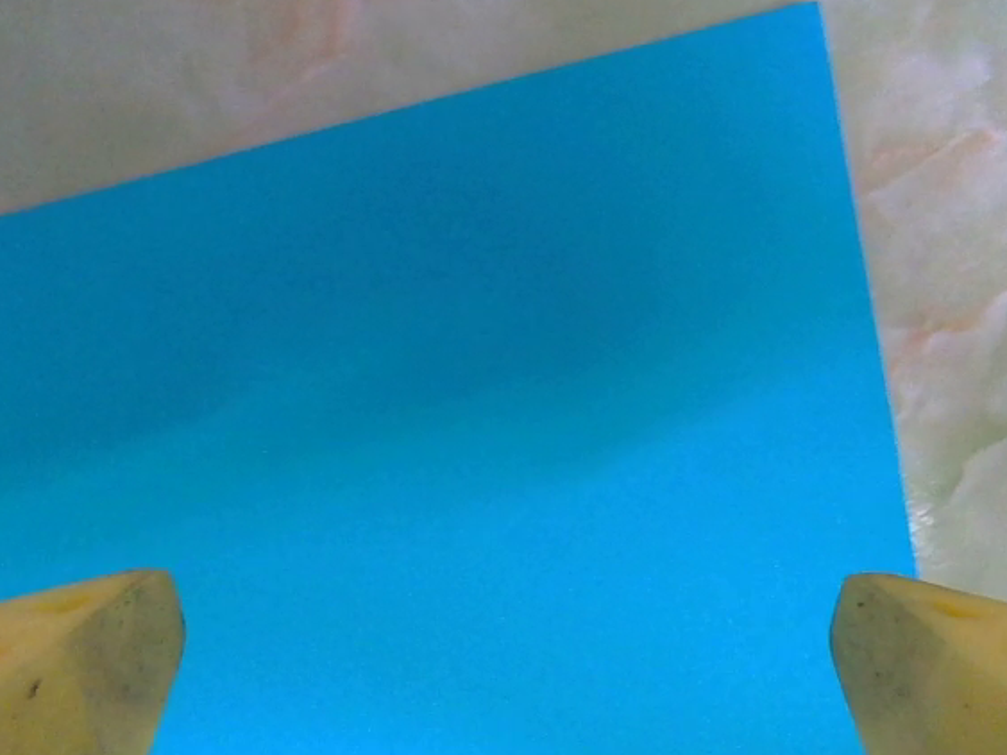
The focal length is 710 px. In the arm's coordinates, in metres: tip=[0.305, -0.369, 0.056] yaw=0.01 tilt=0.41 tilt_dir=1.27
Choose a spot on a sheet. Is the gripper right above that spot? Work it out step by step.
Sheet: at (462, 417)
Going straight down, the gripper lands at: (479, 475)
Offset right in the image ≈ -0.003 m
Offset up in the image ≈ 0.012 m
Image right, in the arm's axes = (cos(yaw), sin(yaw)) = (cos(0.01), sin(0.01)) = (1.000, 0.010)
Image up, in the arm's axes = (-sin(yaw), cos(yaw)) = (-0.010, 1.000)
Move = offset right * image right + offset up * image up = -0.003 * (1.000, 0.010) + 0.012 * (-0.010, 1.000) = (-0.003, 0.012) m
Target = tip + move = (0.305, -0.369) + (-0.003, 0.012) = (0.302, -0.357) m
Length of the move = sqrt((-0.003)^2 + 0.012^2) = 0.012 m
Lined up (within 0.02 m)? 0.012 < 0.02, so yes
